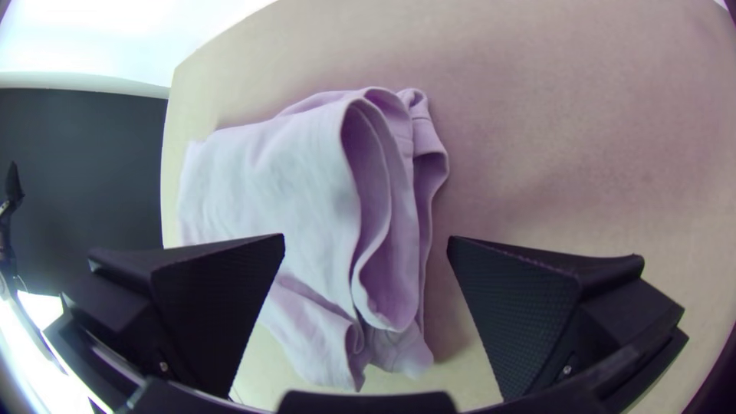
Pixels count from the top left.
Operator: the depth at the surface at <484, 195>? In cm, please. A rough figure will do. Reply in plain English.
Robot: About 12cm.
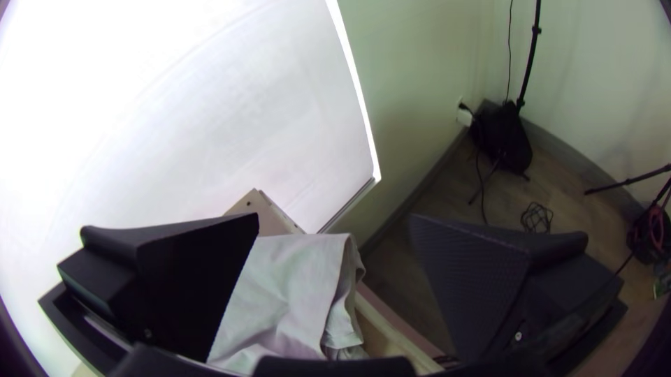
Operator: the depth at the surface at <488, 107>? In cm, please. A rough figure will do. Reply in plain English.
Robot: About 113cm.
